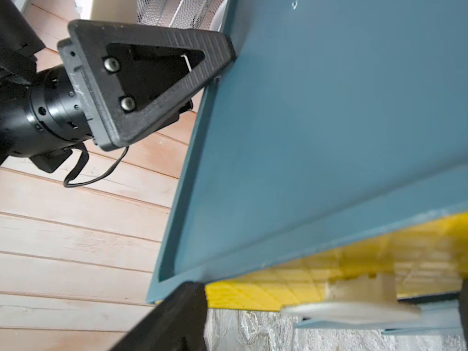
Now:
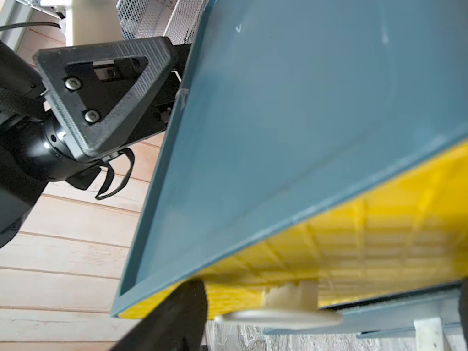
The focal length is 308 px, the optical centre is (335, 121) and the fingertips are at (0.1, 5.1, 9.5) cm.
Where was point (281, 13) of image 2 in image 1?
out of view
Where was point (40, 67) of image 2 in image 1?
[75, 38]
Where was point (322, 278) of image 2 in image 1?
[404, 270]
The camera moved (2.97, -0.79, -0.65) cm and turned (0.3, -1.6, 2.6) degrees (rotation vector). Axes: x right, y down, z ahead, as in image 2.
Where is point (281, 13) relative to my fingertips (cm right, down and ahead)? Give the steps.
Match in image 1: out of view, so can't triangulate
Depth by eye ≈ 10.5 cm
Right of the camera ≈ -1.8 cm
Down from the camera ≈ -3.4 cm
Offset = (right, down, depth) - fingertips = (-1.8, -3.4, 10.5) - (0.1, 5.1, 9.5) = (-1.9, -8.5, 1.0) cm
If I closed now, would that point be between the fingertips? no
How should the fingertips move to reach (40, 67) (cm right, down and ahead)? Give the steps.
Match in image 1: (75, 38)
Lens distortion: small
Corrected for the turn = (75, 38) rotated by (-0.3, 1.6, -2.6) degrees = (86, 53)
Disparity in x = 86 - 40 = 46 px
Pixels from centre = 86 - 335 = -249 px
Depth = (focal length · move right - pixels from centre · move ahead) / disparity = (308 · 2.97 - (-249) · (-0.65)) / 46 = (914.76 - 161.85) / 46 = 752.91 / 46 = 16.4 cm
Right of the camera ≈ -15.8 cm
Down from the camera ≈ -2.7 cm
Offset = (right, down, depth) - fingertips = (-15.8, -2.7, 16.4) - (0.1, 5.1, 9.5) = (-15.9, -7.8, 6.9) cm
If I closed now, would that point be between the fingertips? no
